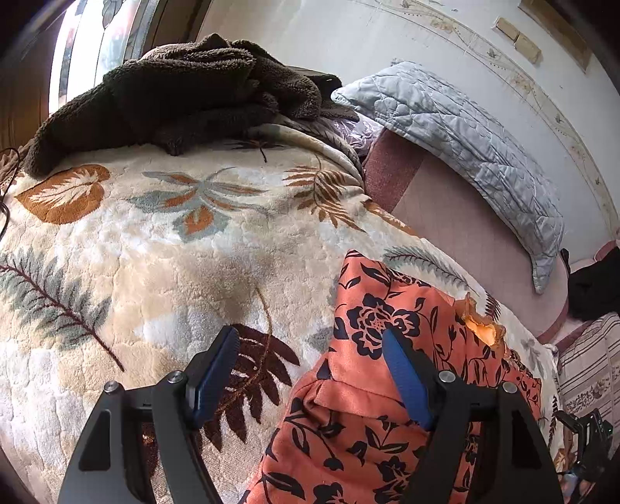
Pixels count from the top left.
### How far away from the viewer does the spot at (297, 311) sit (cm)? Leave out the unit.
20.1

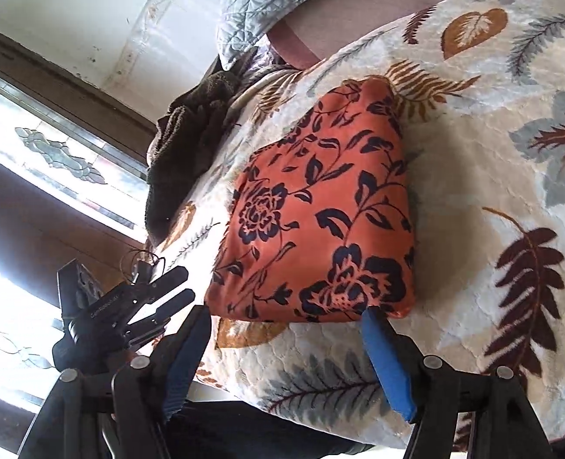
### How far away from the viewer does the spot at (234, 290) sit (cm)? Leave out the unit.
27.2

